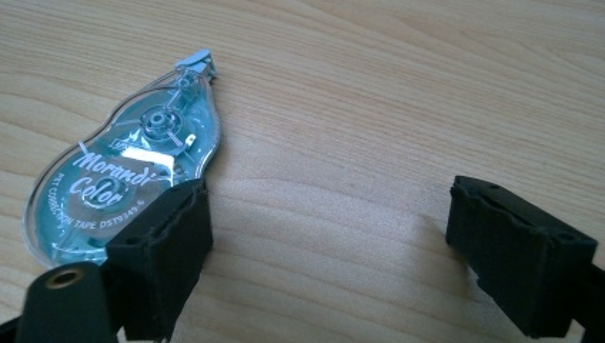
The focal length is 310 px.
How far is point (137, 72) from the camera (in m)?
0.141
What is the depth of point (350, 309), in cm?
9.3
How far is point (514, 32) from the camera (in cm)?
15.3
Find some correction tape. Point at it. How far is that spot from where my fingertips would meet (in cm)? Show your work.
Where the fingertips would meet: at (326, 195), depth ≈ 11.2 cm
Correction tape: at (150, 149), depth ≈ 10.5 cm
Ahead = object depth - fingertip depth = 10.5 - 11.2 = -0.7 cm
Right of the fingertips ≈ -6.0 cm
Down from the fingertips ≈ -1.6 cm
Straight-line distance = √(ahead² + right² + down²) = √((-0.7)² + (-6.0)² + (-1.6)²) = 6.2 cm
